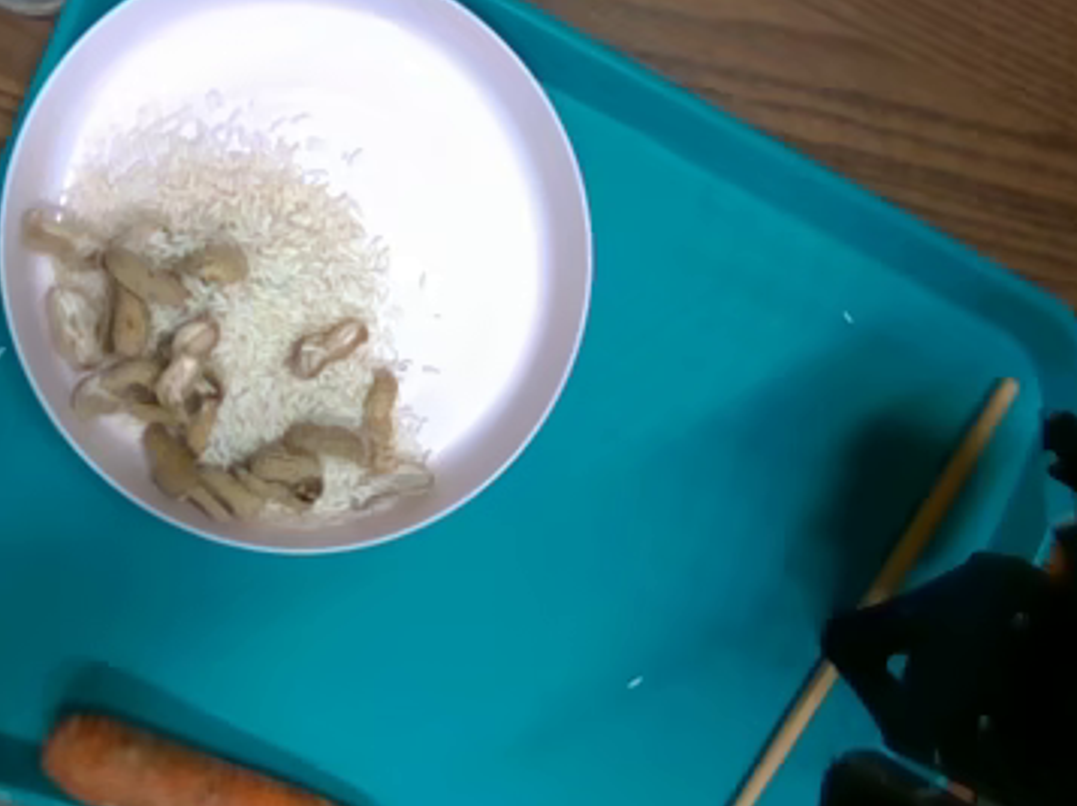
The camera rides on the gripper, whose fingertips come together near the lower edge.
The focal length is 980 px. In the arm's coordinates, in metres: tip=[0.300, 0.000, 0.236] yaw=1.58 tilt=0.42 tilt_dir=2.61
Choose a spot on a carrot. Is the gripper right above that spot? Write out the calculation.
Carrot: pixel (119, 768)
Going straight down, the gripper lands at: (239, 476)
Gap right in the image ≈ -0.038 m
Gap up in the image ≈ -0.093 m
Image right, in the arm's axes = (cos(yaw), sin(yaw)) = (cos(1.58), sin(1.58)) = (-0.009, 1.000)
Image up, in the arm's axes = (-sin(yaw), cos(yaw)) = (-1.000, -0.009)
Move = gap right × image right + gap up × image up = -0.038 × (-0.009, 1.000) + (-0.093) × (-1.000, -0.009) = (0.093, -0.037) m
Goal = tip + move = (0.300, 0.000) + (0.093, -0.037) = (0.393, -0.037) m
Distance to move = √(0.093² + (-0.037)²) = 0.100 m
Lined up (within 0.02 m)? 0.100 ≥ 0.02, so no
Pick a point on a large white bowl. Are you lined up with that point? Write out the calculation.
Large white bowl: pixel (300, 31)
Going straight down, the gripper lands at: (239, 476)
Gap right in the image ≈ 0.019 m
Gap up in the image ≈ 0.140 m
Image right, in the arm's axes = (cos(yaw), sin(yaw)) = (cos(1.58), sin(1.58)) = (-0.009, 1.000)
Image up, in the arm's axes = (-sin(yaw), cos(yaw)) = (-1.000, -0.009)
Move = gap right × image right + gap up × image up = 0.019 × (-0.009, 1.000) + 0.140 × (-1.000, -0.009) = (-0.140, 0.018) m
Goal = tip + move = (0.300, 0.000) + (-0.140, 0.018) = (0.160, 0.018) m
Distance to move = √((-0.140)² + 0.018²) = 0.141 m
Lined up (within 0.02 m)? 0.141 ≥ 0.02, so no
